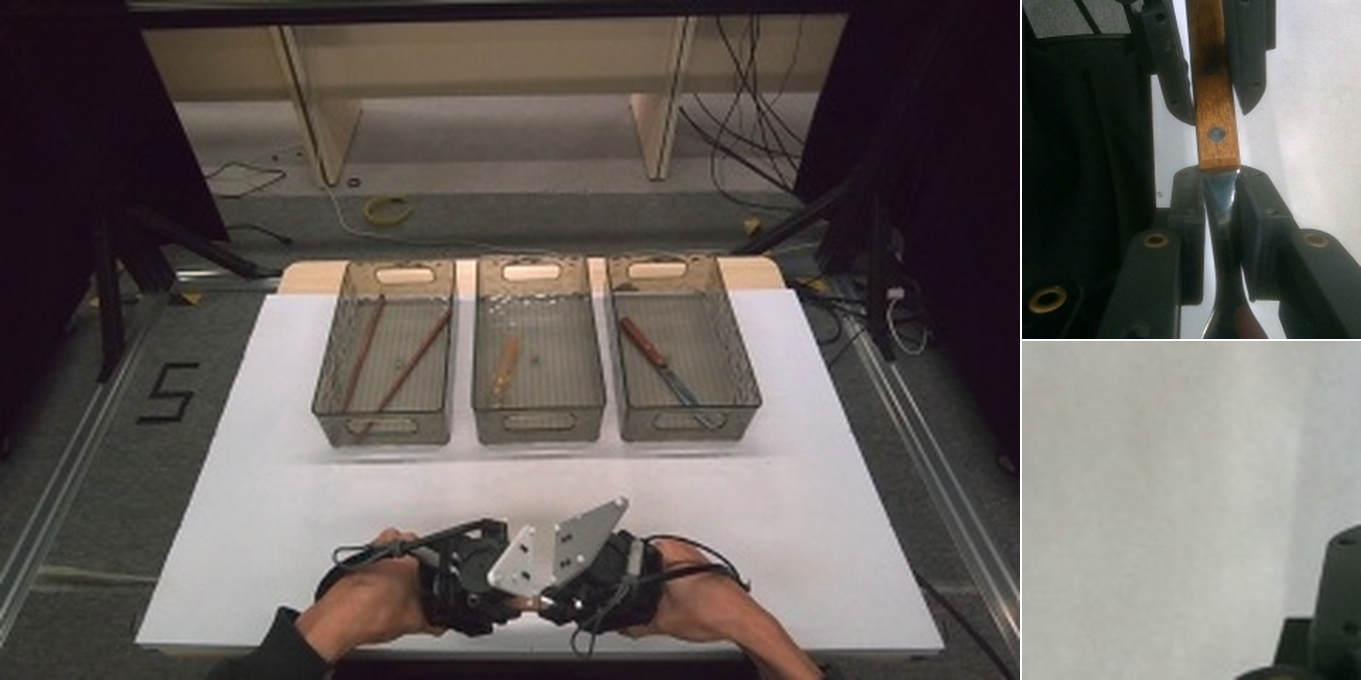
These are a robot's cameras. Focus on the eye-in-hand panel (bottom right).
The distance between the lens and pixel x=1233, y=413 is 16.9 centimeters.
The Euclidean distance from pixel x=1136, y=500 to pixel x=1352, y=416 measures 5.5 centimeters.
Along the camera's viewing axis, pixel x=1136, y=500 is 17.5 centimeters out.
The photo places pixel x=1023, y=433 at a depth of 18.8 centimeters.
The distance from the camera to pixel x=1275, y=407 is 16.6 centimeters.
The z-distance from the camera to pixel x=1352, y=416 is 15.9 centimeters.
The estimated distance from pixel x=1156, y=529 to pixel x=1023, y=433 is 4.2 centimeters.
